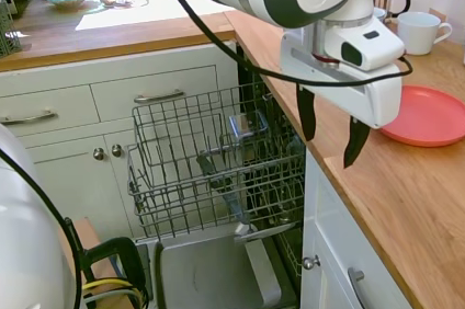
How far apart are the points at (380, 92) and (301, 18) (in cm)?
13.7
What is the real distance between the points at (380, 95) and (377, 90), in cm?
0.8
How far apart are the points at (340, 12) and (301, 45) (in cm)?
10.8
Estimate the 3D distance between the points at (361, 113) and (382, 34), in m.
0.10
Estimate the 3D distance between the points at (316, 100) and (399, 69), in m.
0.16
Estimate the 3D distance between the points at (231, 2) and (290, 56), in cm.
16.5
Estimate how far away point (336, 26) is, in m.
0.49
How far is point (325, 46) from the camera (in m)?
0.51
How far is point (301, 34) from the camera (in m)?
0.58
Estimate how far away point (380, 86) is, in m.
0.49
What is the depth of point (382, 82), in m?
0.49
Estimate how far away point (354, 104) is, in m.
0.54
